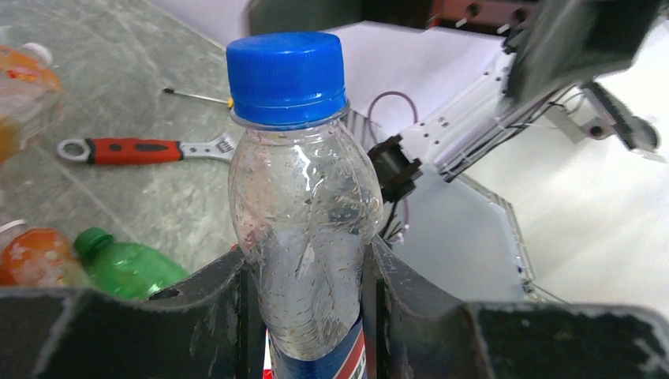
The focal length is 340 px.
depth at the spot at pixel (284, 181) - 9.4 cm
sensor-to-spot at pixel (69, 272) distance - 28.5 cm
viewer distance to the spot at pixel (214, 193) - 46.8 cm
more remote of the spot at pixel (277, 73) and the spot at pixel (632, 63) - the spot at pixel (632, 63)
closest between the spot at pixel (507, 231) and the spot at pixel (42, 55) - the spot at pixel (42, 55)
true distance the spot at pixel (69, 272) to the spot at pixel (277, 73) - 30.4 cm
